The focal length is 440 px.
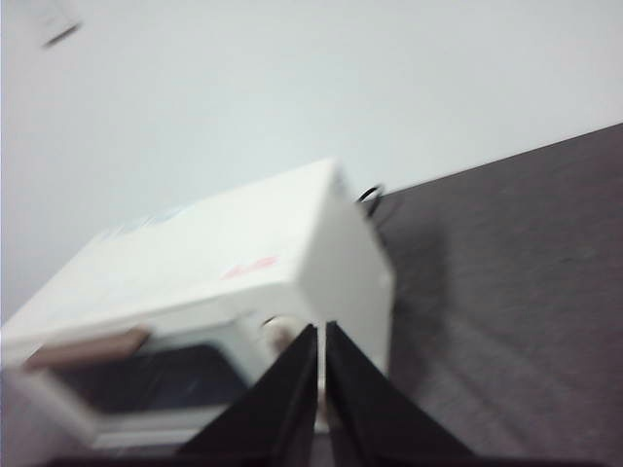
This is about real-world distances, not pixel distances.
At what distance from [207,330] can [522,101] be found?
582 millimetres

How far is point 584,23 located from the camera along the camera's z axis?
600mm

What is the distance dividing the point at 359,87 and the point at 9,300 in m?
0.942

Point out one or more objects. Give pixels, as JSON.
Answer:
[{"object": "black cable", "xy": [374, 207]}]

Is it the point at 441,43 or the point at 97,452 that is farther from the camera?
the point at 441,43

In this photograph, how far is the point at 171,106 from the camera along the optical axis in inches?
29.02

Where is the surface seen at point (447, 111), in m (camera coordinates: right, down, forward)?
(0.202, -0.191, 0.695)

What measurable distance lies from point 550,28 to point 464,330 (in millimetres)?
444

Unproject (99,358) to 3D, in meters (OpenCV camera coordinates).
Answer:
(-0.177, 0.102, 0.355)

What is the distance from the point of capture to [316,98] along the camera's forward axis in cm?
70.8

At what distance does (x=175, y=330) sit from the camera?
1.165 feet

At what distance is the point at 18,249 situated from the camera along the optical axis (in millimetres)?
945

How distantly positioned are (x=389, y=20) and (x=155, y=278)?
489mm

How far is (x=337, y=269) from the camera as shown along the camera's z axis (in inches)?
14.43

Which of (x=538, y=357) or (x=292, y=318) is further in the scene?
(x=538, y=357)

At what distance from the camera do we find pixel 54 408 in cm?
48.8

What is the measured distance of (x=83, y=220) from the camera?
88.7 cm

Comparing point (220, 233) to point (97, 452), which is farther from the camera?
point (97, 452)
